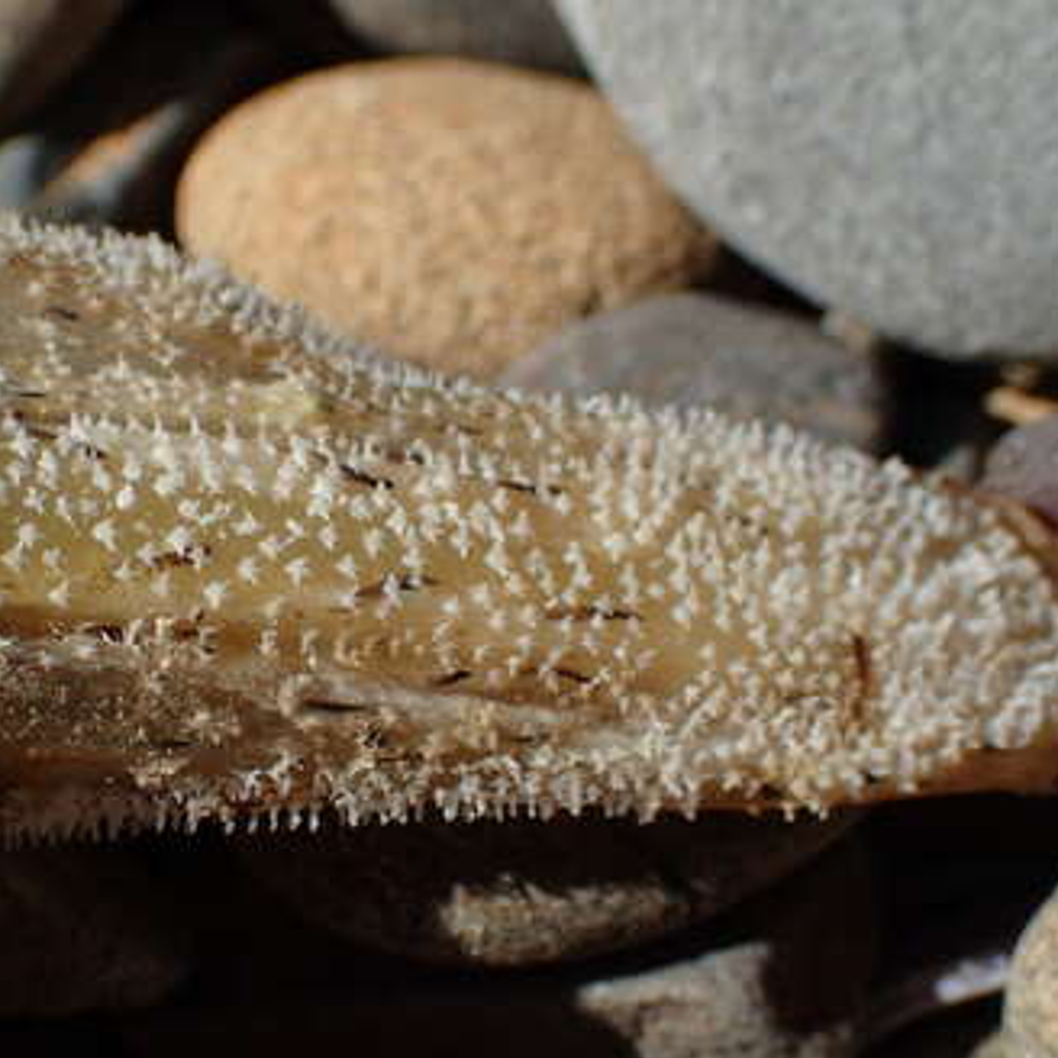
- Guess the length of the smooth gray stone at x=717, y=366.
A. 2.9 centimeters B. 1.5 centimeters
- B. 1.5 centimeters
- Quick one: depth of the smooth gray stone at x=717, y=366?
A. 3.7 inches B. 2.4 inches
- A. 3.7 inches
